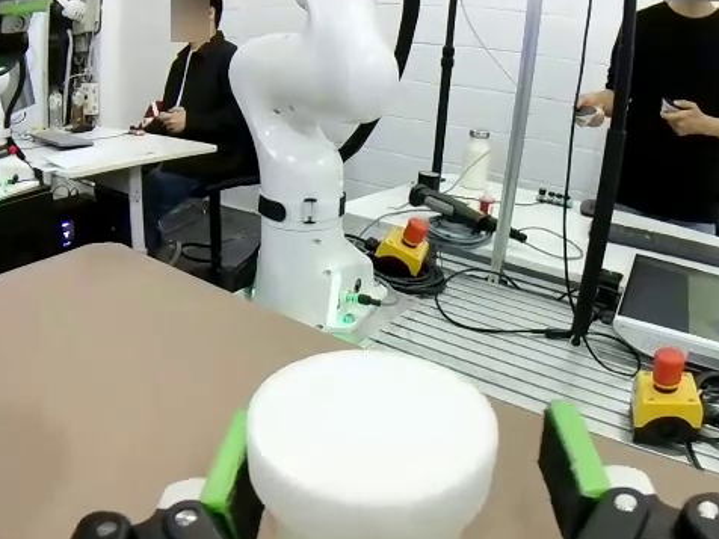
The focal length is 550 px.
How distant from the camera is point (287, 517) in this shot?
0.093 metres

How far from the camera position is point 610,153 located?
58.5cm

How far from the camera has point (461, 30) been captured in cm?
250.3

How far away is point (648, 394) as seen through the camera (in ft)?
1.778

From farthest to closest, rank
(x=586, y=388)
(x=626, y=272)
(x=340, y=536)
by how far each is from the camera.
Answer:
(x=626, y=272) → (x=586, y=388) → (x=340, y=536)

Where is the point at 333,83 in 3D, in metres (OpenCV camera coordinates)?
(-0.032, -0.207, 0.588)

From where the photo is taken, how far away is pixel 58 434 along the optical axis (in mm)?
327

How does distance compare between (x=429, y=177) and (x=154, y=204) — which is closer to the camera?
(x=429, y=177)

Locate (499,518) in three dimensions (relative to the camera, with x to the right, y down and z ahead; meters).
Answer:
(0.079, 0.144, 0.286)

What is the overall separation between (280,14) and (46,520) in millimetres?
3327

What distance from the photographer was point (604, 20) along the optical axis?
7.029 ft

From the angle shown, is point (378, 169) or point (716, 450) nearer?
point (716, 450)

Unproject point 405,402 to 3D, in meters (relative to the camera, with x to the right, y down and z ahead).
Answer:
(0.009, 0.028, 0.112)

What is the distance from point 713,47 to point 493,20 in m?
1.335

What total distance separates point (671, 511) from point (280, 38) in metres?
0.658

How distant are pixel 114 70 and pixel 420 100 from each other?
2.885m

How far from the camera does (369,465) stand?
9.3 centimetres

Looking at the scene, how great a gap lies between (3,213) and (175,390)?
1.321 metres

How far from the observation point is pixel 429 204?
1.097 m

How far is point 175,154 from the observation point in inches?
68.64

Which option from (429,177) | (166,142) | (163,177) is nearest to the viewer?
(429,177)

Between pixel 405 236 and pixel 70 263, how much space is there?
1.779ft
